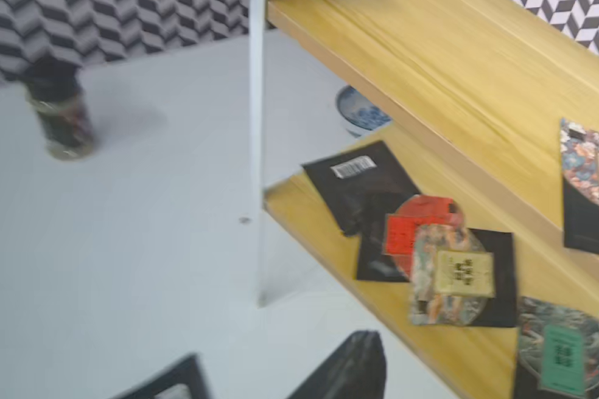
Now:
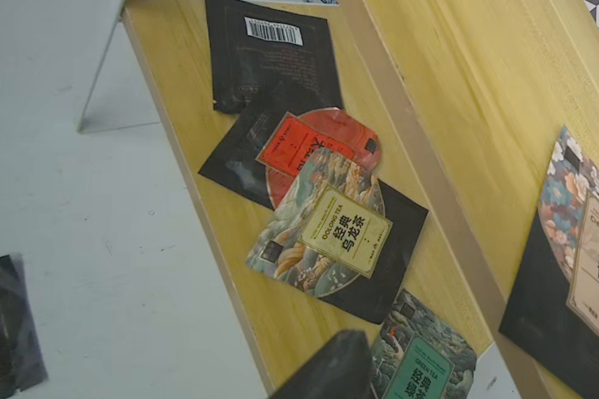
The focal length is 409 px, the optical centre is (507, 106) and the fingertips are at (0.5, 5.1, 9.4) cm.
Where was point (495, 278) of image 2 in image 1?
[551, 222]
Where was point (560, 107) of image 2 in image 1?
[557, 108]
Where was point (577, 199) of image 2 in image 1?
[588, 157]
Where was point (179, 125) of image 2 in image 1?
[329, 255]
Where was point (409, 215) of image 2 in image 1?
[500, 242]
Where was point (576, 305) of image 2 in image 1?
out of view
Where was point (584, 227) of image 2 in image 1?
out of view
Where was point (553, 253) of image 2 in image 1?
[583, 194]
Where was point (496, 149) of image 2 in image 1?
[522, 153]
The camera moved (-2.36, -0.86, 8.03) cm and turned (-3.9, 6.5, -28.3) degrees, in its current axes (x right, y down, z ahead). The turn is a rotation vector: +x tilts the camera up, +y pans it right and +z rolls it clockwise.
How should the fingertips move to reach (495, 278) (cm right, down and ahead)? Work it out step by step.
In image 1: (551, 222)
Lens distortion: small
Without the rotation = (551, 222) rotated by (3.9, -6.5, 28.3) degrees = (453, 189)
Disparity in y = 189 − 278 = -89 px
Pixels from centre = 189 − 106 = 83 px
Depth = (focal length × move down − pixels from centre × move ahead) ÷ disparity = (409 × (-0.86) − 83 × 8.03) ÷ (-89) = (-351.74 − 666.49) ÷ (-89) = -1018.23 ÷ (-89) = 11.4 cm
Right of the camera ≈ -0.4 cm
Down from the camera ≈ 4.5 cm
Offset = (right, down, depth) − fingertips = (-0.4, 4.5, 11.4) − (0.5, 5.1, 9.4) = (-0.9, -0.6, 2.0) cm
Between the fingers? no
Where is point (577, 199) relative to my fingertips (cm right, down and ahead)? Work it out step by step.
In image 1: (588, 157)
Lens distortion: small
Without the rotation = (588, 157) rotated by (3.9, -6.5, 28.3) degrees = (516, 150)
Disparity in x = 516 − 577 = -61 px
Pixels from centre = 516 − 507 = 9 px
Depth = (focal length × move right − pixels from centre × move ahead) ÷ disparity = (409 × (-2.36) − 9 × 8.03) ÷ (-61) = (-965.24 − 72.27) ÷ (-61) = -1037.51 ÷ (-61) = 17.0 cm
Right of the camera ≈ 2.9 cm
Down from the camera ≈ 3.6 cm
Offset = (right, down, depth) − fingertips = (2.9, 3.6, 17.0) − (0.5, 5.1, 9.4) = (2.4, -1.5, 7.6) cm
Between the fingers? no
